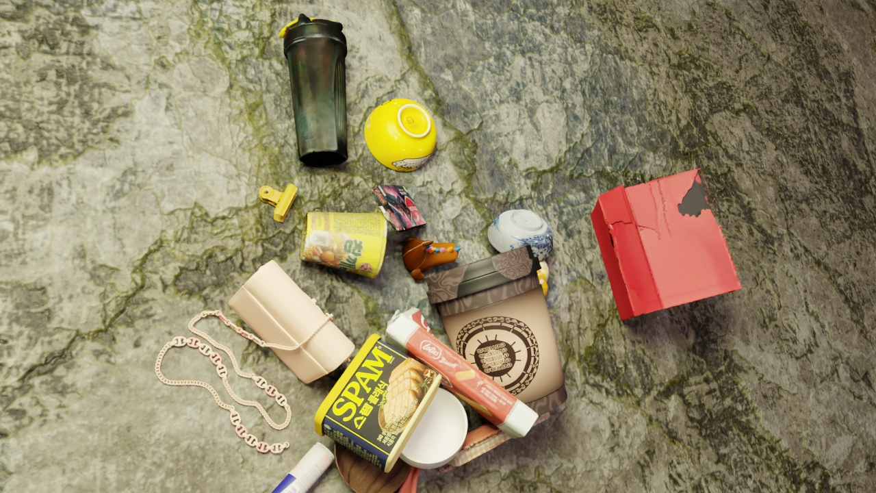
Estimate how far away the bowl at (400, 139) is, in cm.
99.9
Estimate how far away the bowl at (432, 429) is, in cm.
83.6
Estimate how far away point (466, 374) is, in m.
0.806
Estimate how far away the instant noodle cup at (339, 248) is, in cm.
88.1
